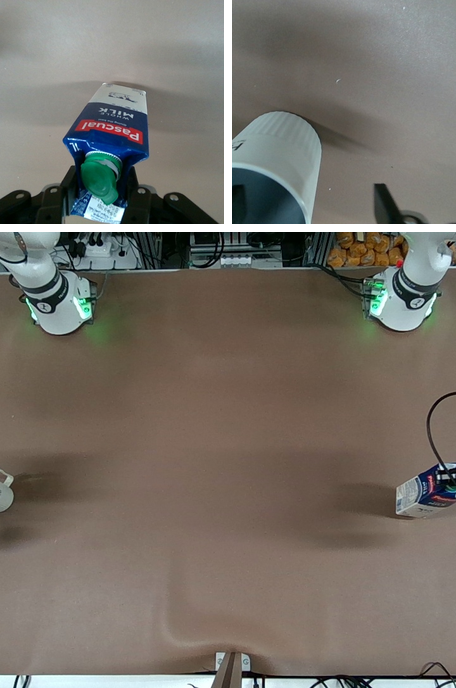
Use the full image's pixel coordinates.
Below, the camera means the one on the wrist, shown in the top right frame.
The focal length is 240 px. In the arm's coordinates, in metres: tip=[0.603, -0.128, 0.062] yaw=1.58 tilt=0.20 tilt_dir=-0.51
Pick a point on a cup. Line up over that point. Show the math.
Cup: at (265, 185)
Where the gripper would land: (310, 189)
Gap right in the image: about -0.045 m
Gap up in the image: about -0.025 m
Image right, in the arm's axes = (cos(yaw), sin(yaw)) = (cos(1.58), sin(1.58)) = (-0.009, 1.000)
Image up, in the arm's axes = (-sin(yaw), cos(yaw)) = (-1.000, -0.009)
Move = gap right * image right + gap up * image up = -0.045 * (-0.009, 1.000) + (-0.025) * (-1.000, -0.009) = (0.025, -0.045) m
Target = tip + move = (0.603, -0.128) + (0.025, -0.045) = (0.628, -0.173) m
Distance to move = sqrt(0.025^2 + (-0.045)^2) = 0.051 m
Lined up before moving (within 0.02 m)? 0.051 >= 0.02, so no
